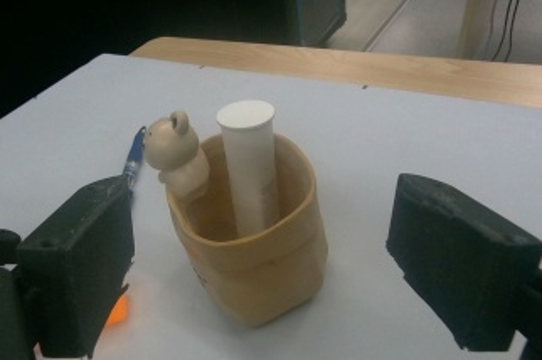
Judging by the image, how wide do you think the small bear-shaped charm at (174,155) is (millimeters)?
Around 22 millimeters, I'd say.

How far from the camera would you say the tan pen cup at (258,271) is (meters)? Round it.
I'd say 0.16 meters.

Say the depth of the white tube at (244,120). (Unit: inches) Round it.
About 6 inches.

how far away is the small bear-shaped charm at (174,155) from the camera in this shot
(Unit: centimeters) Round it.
The depth is 16 centimeters.

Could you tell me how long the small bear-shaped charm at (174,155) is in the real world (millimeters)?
Around 39 millimeters, longest side.

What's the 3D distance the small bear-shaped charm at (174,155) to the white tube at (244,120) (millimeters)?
Roughly 35 millimeters.

